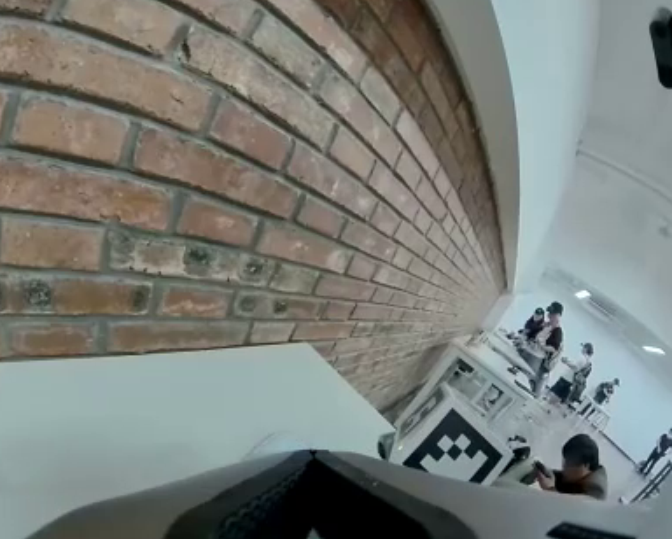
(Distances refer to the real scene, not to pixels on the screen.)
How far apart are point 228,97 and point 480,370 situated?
1.796m

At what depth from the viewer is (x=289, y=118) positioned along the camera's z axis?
0.340 metres

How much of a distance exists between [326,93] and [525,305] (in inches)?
148.00

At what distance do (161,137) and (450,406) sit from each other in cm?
35.8

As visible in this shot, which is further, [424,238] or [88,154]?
[424,238]

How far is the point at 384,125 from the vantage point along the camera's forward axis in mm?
470

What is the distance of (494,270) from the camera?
1.995m

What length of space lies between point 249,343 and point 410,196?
0.494 meters

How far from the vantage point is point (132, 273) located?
0.267m

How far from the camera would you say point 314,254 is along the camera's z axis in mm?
491

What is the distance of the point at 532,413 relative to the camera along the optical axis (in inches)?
85.16

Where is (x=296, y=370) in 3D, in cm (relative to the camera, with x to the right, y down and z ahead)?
(-7.5, 19.4, 48.1)

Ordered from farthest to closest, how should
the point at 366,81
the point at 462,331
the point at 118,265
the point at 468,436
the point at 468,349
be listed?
the point at 462,331
the point at 468,349
the point at 366,81
the point at 118,265
the point at 468,436

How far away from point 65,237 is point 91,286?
6.5cm

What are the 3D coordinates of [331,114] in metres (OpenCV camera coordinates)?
(-0.003, -0.233, 0.384)

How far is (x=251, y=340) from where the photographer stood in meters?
0.467

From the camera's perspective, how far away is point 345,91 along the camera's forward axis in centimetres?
38.2

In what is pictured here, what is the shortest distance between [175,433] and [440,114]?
0.772m

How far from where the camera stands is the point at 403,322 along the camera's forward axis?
1040 mm

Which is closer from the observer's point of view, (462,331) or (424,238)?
(424,238)

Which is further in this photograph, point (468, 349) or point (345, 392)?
point (468, 349)

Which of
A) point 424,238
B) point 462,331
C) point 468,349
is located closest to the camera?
point 424,238

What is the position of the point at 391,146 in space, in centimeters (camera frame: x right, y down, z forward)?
(10.8, -24.1, 51.0)
